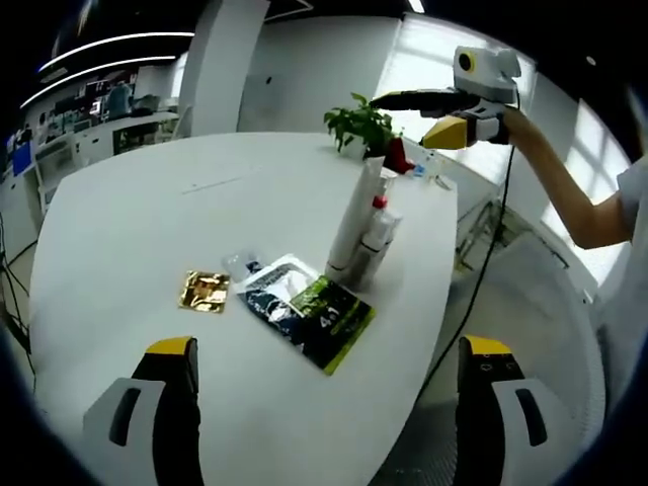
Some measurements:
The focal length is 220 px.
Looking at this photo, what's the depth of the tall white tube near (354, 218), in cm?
25.2

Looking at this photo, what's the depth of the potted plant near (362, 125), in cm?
90.6

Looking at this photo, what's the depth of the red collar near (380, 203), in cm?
27.9

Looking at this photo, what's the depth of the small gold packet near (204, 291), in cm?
24.1

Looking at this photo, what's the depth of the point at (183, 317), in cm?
20.1

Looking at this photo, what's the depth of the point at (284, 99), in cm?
260.6

